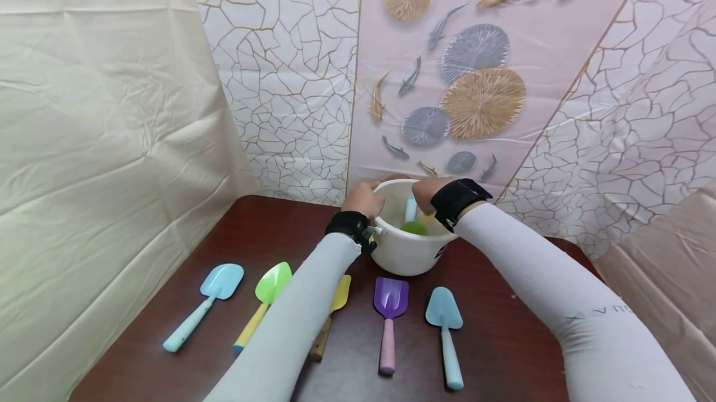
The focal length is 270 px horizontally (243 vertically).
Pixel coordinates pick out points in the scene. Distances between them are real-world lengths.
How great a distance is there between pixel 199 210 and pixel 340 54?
50.3 cm

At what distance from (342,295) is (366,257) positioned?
11.0 centimetres

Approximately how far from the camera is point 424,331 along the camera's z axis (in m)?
0.54

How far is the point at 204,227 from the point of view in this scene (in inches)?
27.19

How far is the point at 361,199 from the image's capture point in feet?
1.75

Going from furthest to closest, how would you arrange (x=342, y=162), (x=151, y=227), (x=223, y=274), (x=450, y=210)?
(x=342, y=162), (x=223, y=274), (x=151, y=227), (x=450, y=210)

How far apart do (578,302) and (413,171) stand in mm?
451

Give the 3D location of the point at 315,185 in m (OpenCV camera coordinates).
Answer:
(-0.121, -0.049, 0.777)

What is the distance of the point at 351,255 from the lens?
18.05 inches

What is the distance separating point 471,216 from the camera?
0.38 meters

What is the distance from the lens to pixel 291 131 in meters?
0.64

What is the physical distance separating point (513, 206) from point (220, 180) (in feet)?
2.49

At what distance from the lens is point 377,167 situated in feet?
2.27

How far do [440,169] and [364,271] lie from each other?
1.049ft

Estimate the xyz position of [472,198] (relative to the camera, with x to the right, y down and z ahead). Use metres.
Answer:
(0.167, -0.004, 0.402)

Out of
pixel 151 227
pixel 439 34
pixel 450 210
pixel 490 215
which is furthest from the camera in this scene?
pixel 151 227

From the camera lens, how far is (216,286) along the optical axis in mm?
556

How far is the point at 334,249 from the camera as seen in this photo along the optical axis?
0.43m

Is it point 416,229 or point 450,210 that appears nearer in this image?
point 450,210

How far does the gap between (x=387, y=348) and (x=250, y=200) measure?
1.959ft

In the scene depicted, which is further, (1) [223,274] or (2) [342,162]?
(2) [342,162]

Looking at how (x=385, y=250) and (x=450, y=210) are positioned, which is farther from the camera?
(x=385, y=250)

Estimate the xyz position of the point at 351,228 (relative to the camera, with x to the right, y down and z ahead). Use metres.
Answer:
(-0.012, 0.053, 0.474)
